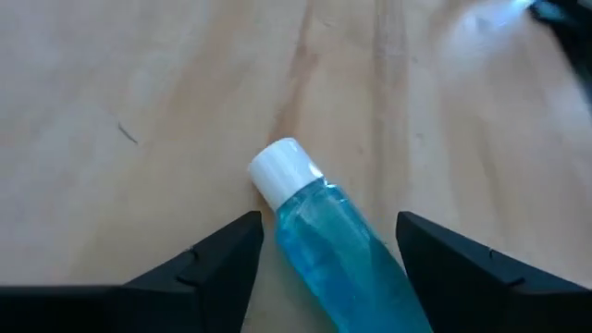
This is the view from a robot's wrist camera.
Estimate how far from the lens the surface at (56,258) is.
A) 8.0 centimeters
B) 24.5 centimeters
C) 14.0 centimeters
A)

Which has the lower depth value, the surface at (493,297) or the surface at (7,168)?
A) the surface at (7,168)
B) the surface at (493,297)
B)

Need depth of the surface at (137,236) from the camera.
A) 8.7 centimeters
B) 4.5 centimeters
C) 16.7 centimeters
A)

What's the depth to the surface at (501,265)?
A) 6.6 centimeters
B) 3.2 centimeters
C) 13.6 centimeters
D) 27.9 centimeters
A)

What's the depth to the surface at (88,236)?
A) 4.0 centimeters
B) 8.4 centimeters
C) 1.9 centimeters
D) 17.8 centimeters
B)

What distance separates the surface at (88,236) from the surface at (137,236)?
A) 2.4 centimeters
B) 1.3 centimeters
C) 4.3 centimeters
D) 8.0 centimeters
B)

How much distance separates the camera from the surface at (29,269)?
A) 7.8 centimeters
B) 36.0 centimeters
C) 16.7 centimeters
A)

